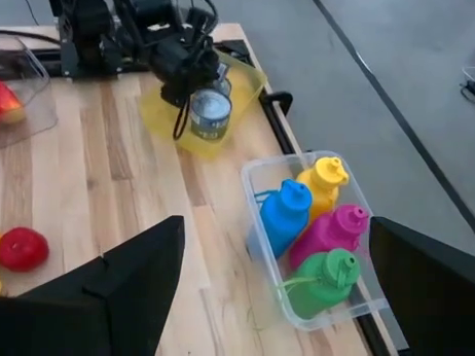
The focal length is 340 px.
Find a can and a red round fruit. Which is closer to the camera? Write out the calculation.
Can: pixel (210, 113), depth: about 68.1 cm
Red round fruit: pixel (23, 248), depth: about 48.1 cm
Depths: 48.1 < 68.1
Closer: red round fruit
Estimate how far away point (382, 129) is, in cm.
217.4
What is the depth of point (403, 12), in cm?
309.9
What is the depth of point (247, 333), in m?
0.529
